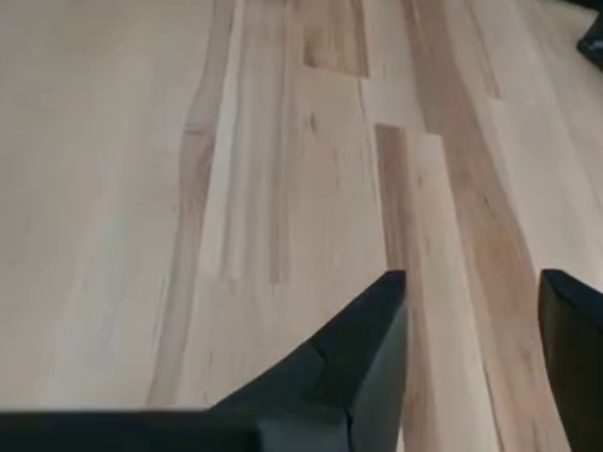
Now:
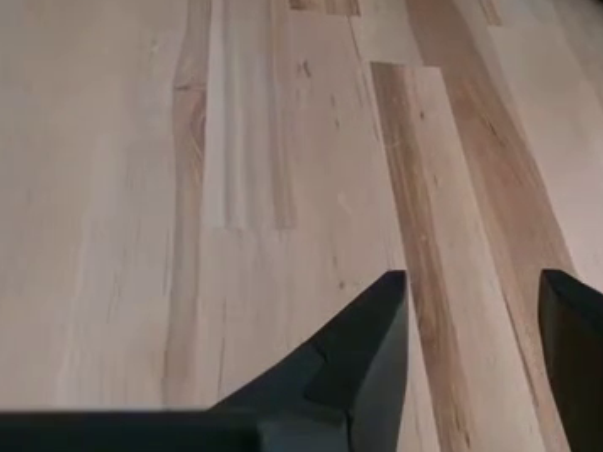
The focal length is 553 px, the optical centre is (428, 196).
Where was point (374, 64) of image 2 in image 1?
[378, 126]
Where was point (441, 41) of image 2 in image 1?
[444, 109]
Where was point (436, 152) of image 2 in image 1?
[430, 218]
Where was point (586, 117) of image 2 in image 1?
[576, 195]
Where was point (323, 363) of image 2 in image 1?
on the gripper
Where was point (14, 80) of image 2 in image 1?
[30, 110]
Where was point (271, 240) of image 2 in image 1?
[263, 292]
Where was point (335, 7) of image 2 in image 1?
[346, 67]
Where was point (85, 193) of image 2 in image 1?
[86, 229]
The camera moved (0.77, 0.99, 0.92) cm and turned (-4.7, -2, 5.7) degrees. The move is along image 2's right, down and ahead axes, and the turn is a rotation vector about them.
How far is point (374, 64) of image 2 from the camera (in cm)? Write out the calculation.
In image 1: (378, 126)
Lens distortion: small
Corrected for the turn = (378, 126) rotated by (4.7, 2, -5.7) degrees = (388, 84)
Disparity in y = 84 - 64 = 20 px
Pixels from centre = 84 - 196 = -112 px
Depth = (focal length · move down - pixels from centre · move ahead) / disparity = (553 · 0.99 - (-112) · 0.92) / 20 = (547.47 - (-103.04)) / 20 = 650.51 / 20 = 32.5 cm
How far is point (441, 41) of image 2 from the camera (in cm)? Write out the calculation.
In image 1: (444, 109)
Lens distortion: small
Corrected for the turn = (444, 109) rotated by (4.7, 2, -5.7) degrees = (453, 60)
Disparity in y = 60 - 41 = 19 px
Pixels from centre = 60 - 196 = -136 px
Depth = (focal length · move down - pixels from centre · move ahead) / disparity = (553 · 0.99 - (-136) · 0.92) / 19 = (547.47 - (-125.12)) / 19 = 672.59 / 19 = 35.4 cm
